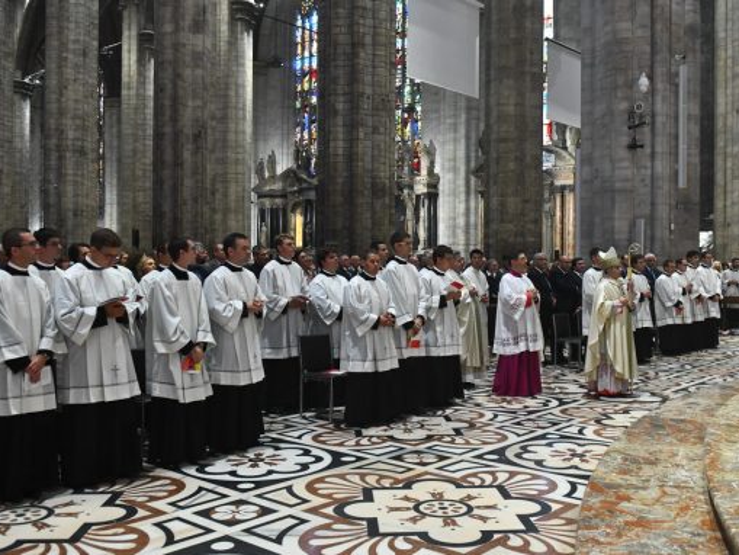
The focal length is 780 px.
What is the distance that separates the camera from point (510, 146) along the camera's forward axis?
16.2m

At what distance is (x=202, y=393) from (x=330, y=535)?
7.10 ft

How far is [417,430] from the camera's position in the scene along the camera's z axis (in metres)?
7.51

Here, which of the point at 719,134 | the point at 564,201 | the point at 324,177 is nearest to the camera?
the point at 324,177

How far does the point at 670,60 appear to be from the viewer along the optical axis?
17.8 m

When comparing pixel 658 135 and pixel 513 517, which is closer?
pixel 513 517

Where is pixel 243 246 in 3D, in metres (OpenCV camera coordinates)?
(-1.12, -0.28, 6.98)

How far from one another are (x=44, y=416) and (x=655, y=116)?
15.7 meters

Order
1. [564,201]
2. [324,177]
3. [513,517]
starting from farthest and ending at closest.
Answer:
[564,201]
[324,177]
[513,517]

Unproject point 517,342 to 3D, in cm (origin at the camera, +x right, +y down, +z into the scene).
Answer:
(178, 78, 932)

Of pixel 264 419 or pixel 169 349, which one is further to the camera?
pixel 264 419

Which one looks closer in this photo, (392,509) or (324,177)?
(392,509)

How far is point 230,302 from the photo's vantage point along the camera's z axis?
22.1 ft

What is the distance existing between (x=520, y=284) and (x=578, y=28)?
67.1ft

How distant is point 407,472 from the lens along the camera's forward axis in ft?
19.4

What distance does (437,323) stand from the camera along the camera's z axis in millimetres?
8835

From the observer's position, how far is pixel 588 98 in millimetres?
17472

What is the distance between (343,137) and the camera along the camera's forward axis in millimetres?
16755

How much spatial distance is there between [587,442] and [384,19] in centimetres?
1238

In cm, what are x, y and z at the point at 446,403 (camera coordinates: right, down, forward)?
(87, 142, 880)

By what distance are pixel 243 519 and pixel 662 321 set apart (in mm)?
10662

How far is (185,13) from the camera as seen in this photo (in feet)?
58.5

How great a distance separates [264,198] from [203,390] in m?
30.8
